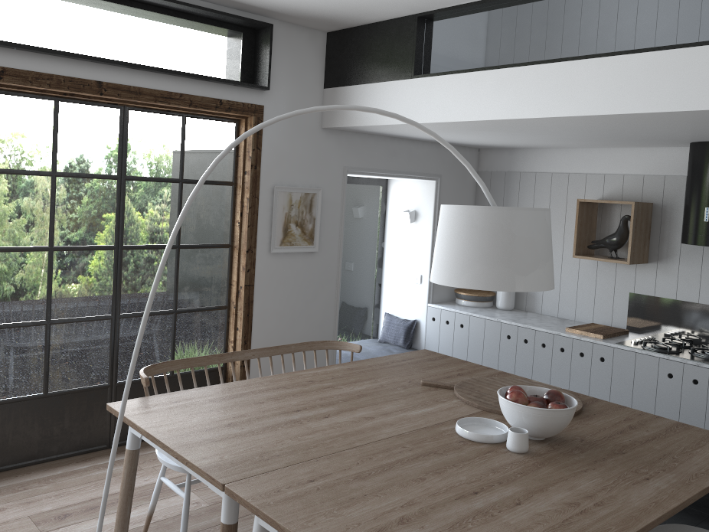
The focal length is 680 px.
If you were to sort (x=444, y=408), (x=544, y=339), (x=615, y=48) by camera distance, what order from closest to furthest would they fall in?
(x=444, y=408) < (x=615, y=48) < (x=544, y=339)

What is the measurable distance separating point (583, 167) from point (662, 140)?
3.27 ft

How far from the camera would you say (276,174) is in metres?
4.70

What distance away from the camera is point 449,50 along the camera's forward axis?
163 inches

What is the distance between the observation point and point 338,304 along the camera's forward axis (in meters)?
5.24

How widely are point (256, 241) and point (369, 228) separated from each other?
1.77 meters

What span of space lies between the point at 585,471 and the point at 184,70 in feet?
10.7

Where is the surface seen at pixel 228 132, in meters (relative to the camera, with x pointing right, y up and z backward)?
(-0.87, 0.92, -4.56)

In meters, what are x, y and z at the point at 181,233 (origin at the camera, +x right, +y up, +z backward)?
(-1.14, 0.22, -4.42)

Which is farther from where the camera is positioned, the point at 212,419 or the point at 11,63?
the point at 11,63

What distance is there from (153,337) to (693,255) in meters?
3.79

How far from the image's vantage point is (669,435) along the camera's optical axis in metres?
2.98

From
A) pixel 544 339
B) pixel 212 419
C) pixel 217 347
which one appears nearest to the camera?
pixel 212 419

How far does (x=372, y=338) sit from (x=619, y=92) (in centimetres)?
365

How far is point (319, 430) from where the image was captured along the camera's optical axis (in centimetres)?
273

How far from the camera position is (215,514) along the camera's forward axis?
11.7 feet

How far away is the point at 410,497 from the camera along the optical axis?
2209mm

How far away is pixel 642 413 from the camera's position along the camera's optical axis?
325cm

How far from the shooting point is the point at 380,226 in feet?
20.7

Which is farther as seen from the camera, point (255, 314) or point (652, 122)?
point (255, 314)

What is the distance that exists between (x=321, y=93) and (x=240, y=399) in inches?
103

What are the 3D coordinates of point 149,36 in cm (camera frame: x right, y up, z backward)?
(-127, 142, -406)

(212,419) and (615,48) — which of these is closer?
(212,419)
